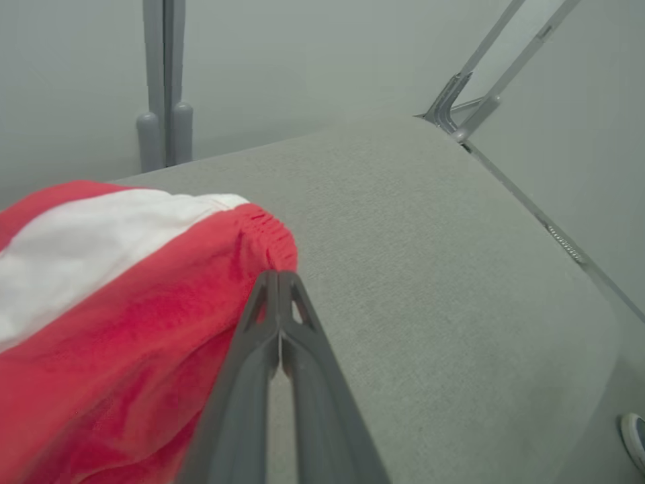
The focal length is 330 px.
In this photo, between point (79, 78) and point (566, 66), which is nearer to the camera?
point (79, 78)

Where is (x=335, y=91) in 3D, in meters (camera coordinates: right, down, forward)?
(0.031, -0.378, 0.849)

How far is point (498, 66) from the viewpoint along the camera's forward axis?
1.13 metres

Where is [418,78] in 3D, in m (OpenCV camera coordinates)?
(0.284, -0.489, 1.037)

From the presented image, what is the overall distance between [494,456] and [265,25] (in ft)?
2.29

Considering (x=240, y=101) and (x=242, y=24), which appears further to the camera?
(x=240, y=101)

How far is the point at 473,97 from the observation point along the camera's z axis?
1.22 metres

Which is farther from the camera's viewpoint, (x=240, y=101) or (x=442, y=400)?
(x=240, y=101)

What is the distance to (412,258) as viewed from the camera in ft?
1.29

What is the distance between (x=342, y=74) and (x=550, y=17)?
0.64 meters

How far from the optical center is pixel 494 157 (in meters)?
1.18

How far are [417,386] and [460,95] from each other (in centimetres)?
122.1

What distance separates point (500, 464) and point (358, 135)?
440 mm

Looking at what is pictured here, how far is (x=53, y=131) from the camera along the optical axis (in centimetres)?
46.7

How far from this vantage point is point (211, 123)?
68.1 centimetres

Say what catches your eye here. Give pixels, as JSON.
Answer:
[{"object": "garment", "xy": [57, 303]}]

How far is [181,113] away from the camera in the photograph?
0.61 meters

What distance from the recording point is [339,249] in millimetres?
361
